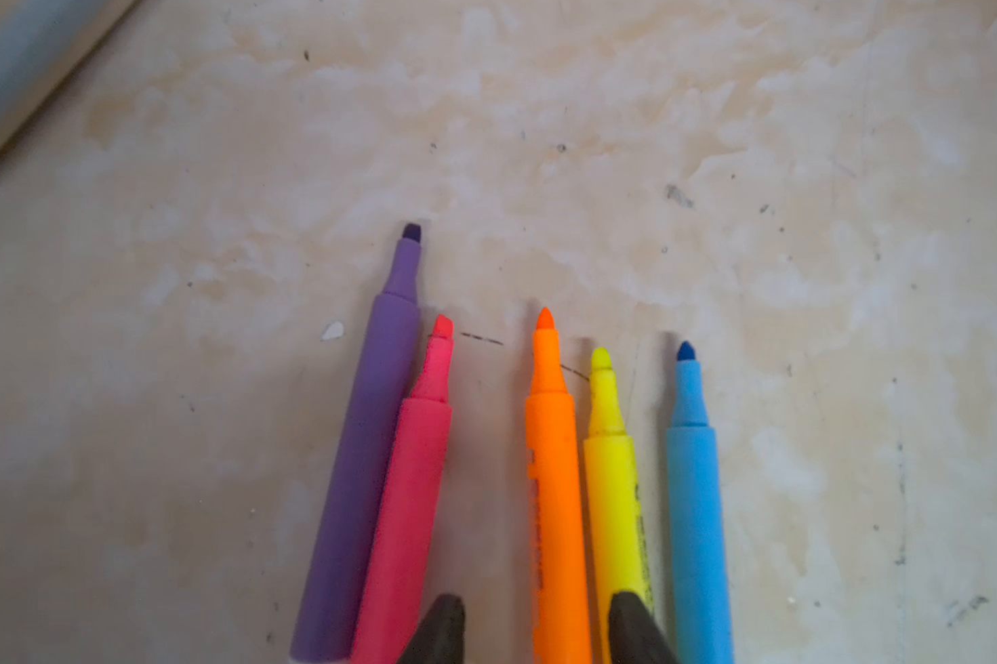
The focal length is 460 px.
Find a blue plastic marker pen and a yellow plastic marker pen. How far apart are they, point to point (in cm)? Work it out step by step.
Blue plastic marker pen: pixel (704, 632), depth ≈ 12.2 cm
Yellow plastic marker pen: pixel (609, 448), depth ≈ 13.1 cm
Gap across the image ≈ 5.0 cm
Depth gap = 13.1 − 12.2 = 0.9 cm
Total distance = √(gap across the image² + depth gap²) = √(5.0² + 0.9²) = 5.1 cm
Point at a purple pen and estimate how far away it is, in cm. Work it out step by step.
Location: (343, 547)
Edges: (337, 449), (387, 461)
Apparent size = √((387 − 337)² + (461 − 449)²) = 51 px
Actual size ≈ 1.4 cm
Distance = focal length × actual size / apparent size = 460 × 1.4 / 51 = 12.6 cm
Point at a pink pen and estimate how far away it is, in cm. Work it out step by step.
Location: (401, 542)
Edges: (377, 528), (430, 539)
Apparent size = √((430 − 377)² + (539 − 528)²) = 54 px
Actual size ≈ 1.4 cm
Distance = focal length × actual size / apparent size = 460 × 1.4 / 54 = 11.9 cm
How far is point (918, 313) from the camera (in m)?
0.160
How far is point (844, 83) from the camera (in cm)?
18.1
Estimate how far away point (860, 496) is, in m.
0.144
